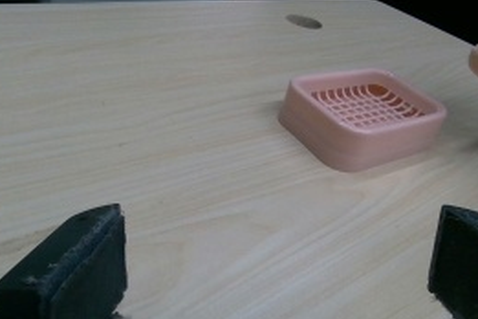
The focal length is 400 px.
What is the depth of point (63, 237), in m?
0.077
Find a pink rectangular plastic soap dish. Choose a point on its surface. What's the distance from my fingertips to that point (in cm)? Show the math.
Where the fingertips would meet: at (277, 228), depth ≈ 11.4 cm
Pink rectangular plastic soap dish: at (339, 123), depth ≈ 27.7 cm
Ahead = object depth − fingertip depth = 27.7 − 11.4 = 16.3 cm
Right of the fingertips ≈ 5.7 cm
Down from the fingertips ≈ -6.2 cm
Straight-line distance = √(ahead² + right² + down²) = √(16.3² + 5.7² + (-6.2)²) = 18.3 cm
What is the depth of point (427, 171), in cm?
31.4
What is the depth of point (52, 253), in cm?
7.1
